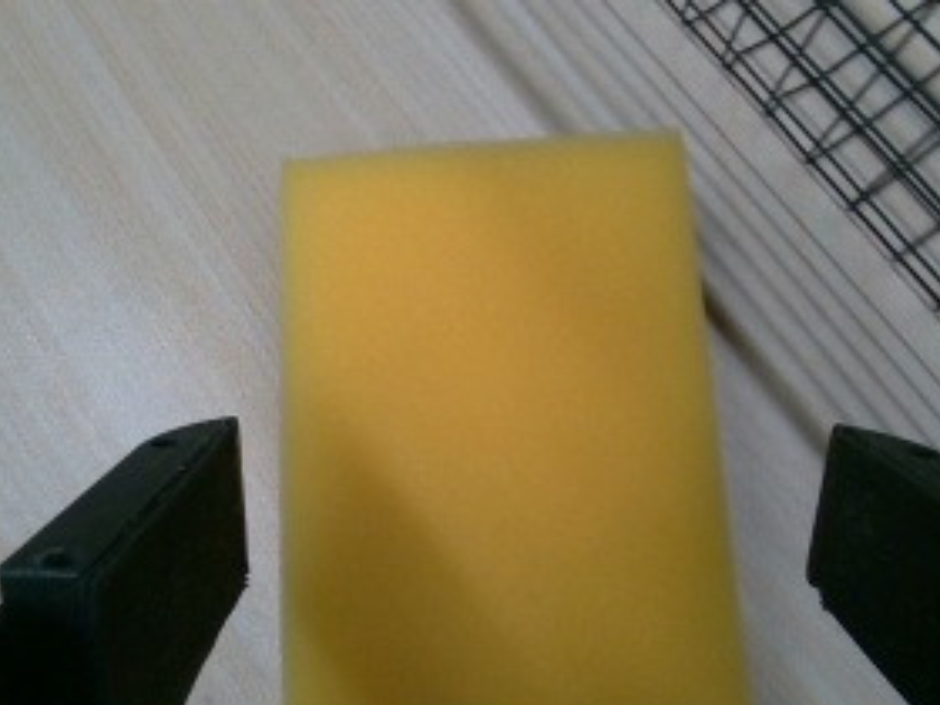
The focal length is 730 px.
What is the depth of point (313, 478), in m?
0.114
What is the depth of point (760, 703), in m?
0.134
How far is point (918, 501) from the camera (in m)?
0.077
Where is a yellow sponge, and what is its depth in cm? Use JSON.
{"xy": [511, 656], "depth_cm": 10.8}
